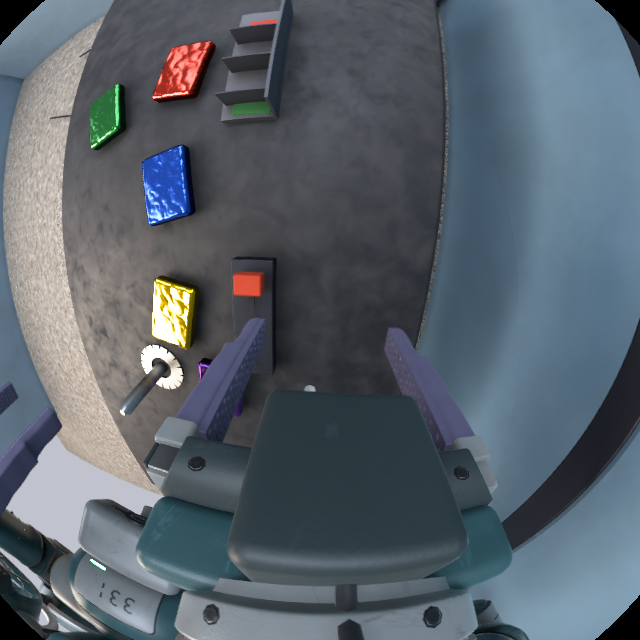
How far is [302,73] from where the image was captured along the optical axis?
0.775 feet

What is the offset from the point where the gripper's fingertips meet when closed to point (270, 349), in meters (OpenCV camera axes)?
(-0.078, 0.034, 0.203)

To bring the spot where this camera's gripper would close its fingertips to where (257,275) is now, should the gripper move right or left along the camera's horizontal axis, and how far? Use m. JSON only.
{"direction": "left", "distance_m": 0.082}

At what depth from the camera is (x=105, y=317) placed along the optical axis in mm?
384

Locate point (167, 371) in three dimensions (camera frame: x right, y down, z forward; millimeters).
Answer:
(-296, 100, 425)

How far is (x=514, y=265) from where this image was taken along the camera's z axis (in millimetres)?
534

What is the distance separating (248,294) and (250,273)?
27 millimetres

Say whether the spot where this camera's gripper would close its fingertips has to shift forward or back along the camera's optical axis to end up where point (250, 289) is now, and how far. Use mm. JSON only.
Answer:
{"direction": "forward", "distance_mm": 144}

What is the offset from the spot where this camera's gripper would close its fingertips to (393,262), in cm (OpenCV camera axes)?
(10.0, -9.1, 17.5)

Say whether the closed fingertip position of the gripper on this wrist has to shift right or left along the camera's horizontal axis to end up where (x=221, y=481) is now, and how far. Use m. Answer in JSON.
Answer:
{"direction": "left", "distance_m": 0.027}

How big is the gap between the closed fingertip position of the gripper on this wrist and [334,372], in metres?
0.259

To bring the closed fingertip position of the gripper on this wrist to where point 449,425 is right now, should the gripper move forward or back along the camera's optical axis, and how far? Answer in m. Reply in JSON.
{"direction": "back", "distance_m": 0.088}

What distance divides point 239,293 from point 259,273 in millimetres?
36

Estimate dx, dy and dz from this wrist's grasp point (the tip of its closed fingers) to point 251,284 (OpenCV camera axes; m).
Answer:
(-0.090, -0.054, 0.142)

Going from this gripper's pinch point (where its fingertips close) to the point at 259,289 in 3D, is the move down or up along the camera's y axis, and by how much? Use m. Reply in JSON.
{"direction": "up", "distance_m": 0.048}

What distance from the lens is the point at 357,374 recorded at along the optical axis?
41.6 centimetres

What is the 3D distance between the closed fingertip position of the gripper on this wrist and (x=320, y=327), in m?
0.216

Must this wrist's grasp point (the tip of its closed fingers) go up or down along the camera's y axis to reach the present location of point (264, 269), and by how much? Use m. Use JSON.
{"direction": "up", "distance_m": 0.076}

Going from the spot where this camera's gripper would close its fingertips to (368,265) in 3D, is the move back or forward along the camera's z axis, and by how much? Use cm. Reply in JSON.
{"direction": "forward", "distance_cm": 17.8}

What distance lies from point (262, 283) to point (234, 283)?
3.6 cm
